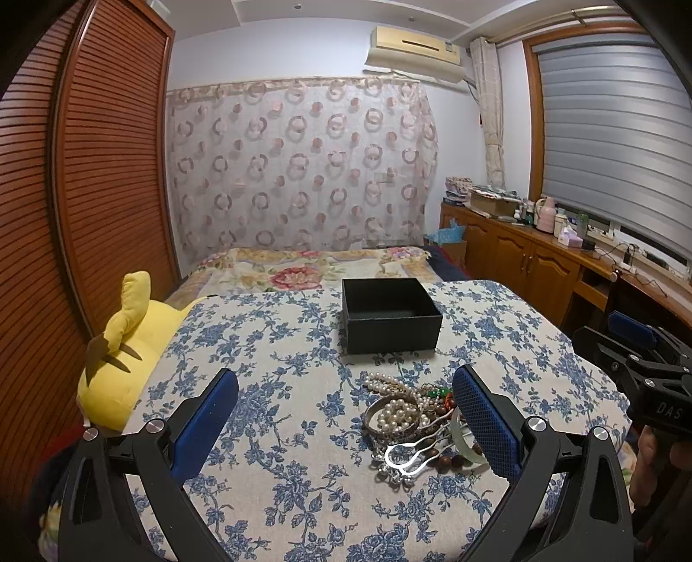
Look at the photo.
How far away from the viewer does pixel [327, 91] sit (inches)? ~66.9 inches.
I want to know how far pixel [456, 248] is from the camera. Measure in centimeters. ~194.7 centimeters.
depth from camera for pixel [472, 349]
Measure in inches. ~14.1 inches.
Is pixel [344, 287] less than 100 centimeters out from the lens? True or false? True.
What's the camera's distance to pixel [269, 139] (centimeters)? ~180.9 centimeters.
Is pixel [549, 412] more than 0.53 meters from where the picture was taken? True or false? False.
